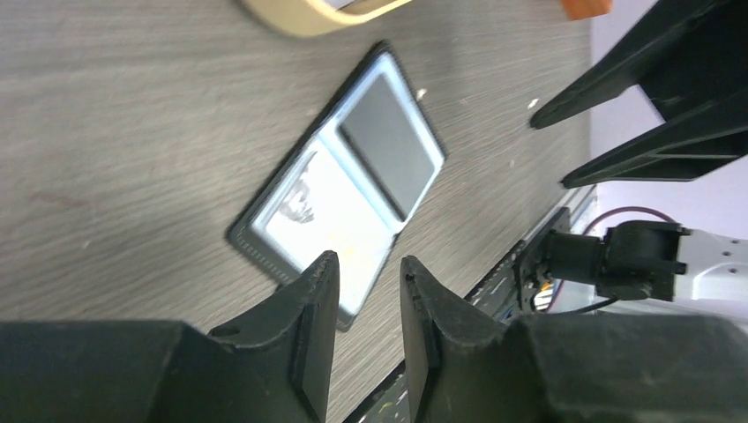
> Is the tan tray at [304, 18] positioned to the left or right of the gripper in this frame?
Left.
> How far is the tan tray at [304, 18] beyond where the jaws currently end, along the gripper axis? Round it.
~3 inches.
